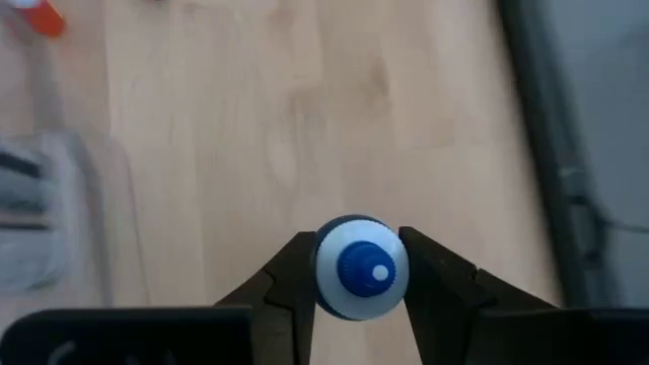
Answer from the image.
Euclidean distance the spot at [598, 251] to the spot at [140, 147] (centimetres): 34.0
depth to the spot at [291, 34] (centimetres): 23.7
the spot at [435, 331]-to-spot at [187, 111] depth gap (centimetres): 13.5
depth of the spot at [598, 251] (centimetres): 25.3
